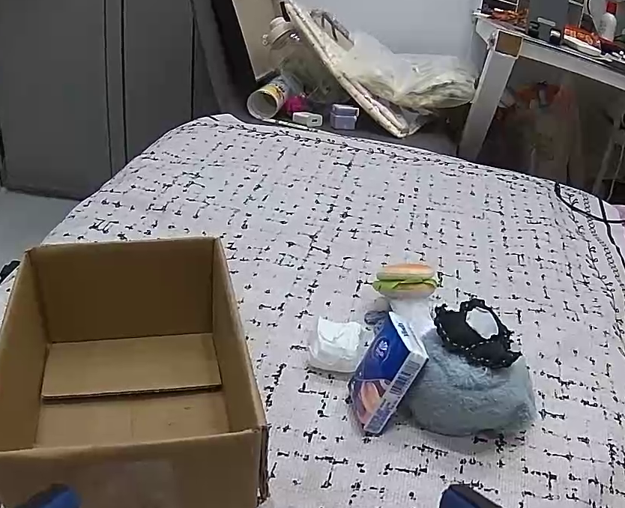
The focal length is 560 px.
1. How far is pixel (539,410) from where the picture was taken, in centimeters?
41.4 centimeters
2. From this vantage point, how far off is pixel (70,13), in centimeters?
137.0 centimeters
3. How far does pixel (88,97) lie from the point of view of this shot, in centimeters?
149.7 centimeters
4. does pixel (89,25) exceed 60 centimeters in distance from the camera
Yes
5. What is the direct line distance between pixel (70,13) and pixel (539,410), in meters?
1.516 meters
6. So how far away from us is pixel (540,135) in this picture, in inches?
44.7 inches
